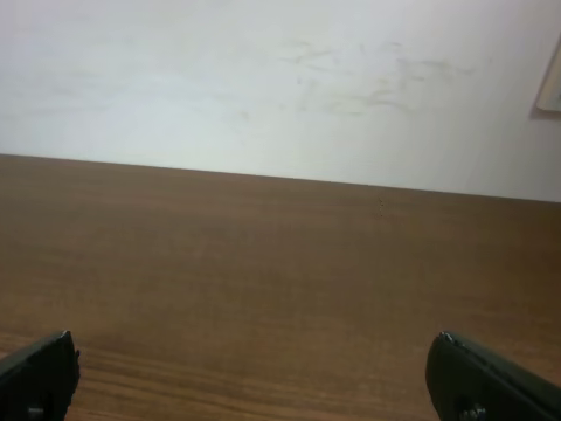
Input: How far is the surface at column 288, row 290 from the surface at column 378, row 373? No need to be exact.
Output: 12 cm.
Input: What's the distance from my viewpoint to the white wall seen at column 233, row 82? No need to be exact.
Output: 57 cm.
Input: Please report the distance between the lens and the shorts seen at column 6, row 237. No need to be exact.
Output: Shorts not found.
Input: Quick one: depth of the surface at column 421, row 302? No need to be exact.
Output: 39 cm.
